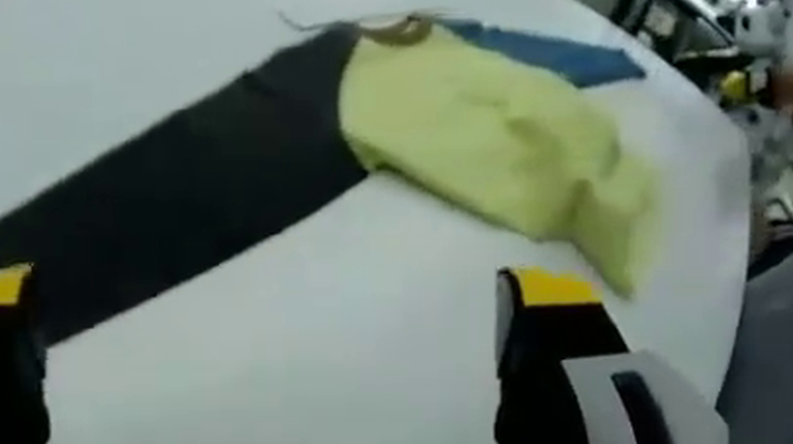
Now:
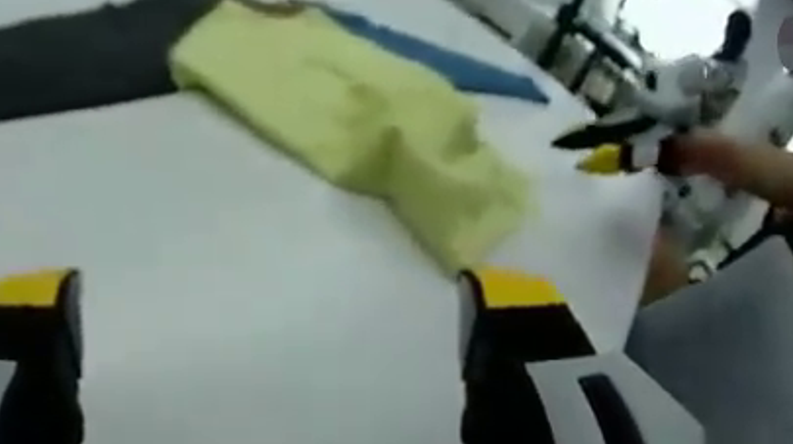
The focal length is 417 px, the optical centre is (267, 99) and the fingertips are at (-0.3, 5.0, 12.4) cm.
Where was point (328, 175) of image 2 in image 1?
[528, 235]
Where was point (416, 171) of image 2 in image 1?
[593, 207]
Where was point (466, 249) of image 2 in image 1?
[633, 270]
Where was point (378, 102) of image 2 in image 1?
[550, 142]
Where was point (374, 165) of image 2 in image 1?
[565, 215]
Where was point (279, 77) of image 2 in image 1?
[442, 127]
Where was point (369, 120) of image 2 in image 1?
[547, 165]
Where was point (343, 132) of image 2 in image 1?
[524, 180]
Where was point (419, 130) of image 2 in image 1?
[592, 166]
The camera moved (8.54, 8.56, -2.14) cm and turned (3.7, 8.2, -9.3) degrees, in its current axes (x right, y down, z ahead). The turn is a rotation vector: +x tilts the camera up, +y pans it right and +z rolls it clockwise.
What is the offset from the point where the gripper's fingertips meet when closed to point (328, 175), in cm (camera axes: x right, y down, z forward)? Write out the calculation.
In image 1: (528, 235)
Lens distortion: too large to triangulate
Estimated depth ≈ 28.0 cm
Right of the camera = (x - centre x) * depth / focal length = (328 - 267) * 28.0 / 417 = 4.1 cm
Down from the camera = (y - centre y) * depth / focal length = (175 - 99) * 28.0 / 417 = 5.1 cm
Offset = (right, down, depth) - fingertips = (4.1, 5.1, 28.0) - (-0.3, 5.0, 12.4) = (4.4, 0.1, 15.6) cm
If I closed now, would that point be between the fingertips? no
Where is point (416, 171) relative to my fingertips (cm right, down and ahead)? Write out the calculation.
In image 1: (593, 207)
Lens distortion: too large to triangulate
Estimated depth ≈ 25.9 cm
Right of the camera ≈ 9.8 cm
Down from the camera ≈ 4.7 cm
Offset = (right, down, depth) - fingertips = (9.8, 4.7, 25.9) - (-0.3, 5.0, 12.4) = (10.1, -0.3, 13.5) cm
If I closed now, would that point be between the fingertips? no
